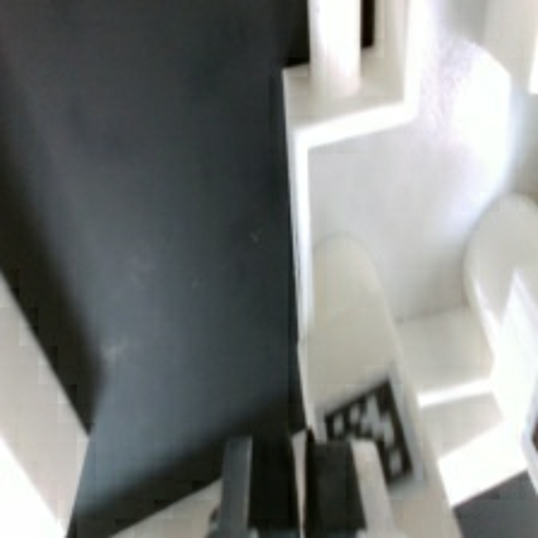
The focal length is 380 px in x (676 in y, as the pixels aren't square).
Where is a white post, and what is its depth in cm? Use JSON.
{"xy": [335, 25], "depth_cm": 10.4}
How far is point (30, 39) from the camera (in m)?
0.119
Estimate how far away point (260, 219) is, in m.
0.146
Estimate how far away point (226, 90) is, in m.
0.128
